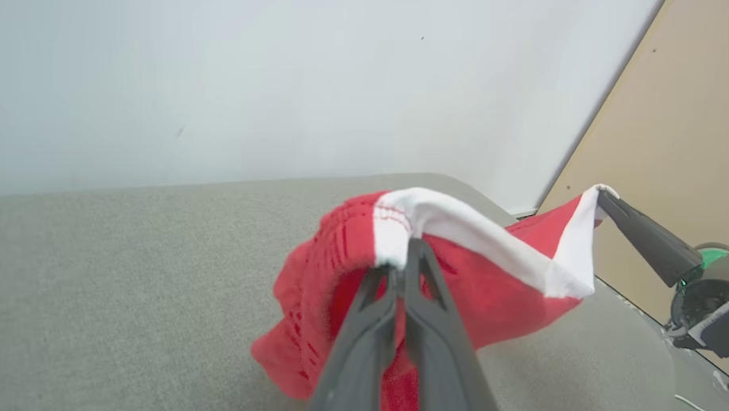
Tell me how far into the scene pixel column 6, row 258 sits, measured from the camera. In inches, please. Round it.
11 in, roughly.

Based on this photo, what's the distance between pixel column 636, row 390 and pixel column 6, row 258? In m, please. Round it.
roughly 0.59 m

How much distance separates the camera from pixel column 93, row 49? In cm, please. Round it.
About 46 cm from the camera.

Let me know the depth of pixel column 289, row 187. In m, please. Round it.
0.53 m.

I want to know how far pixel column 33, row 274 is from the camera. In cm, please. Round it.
Depth: 28 cm.

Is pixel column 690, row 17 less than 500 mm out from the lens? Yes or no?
no

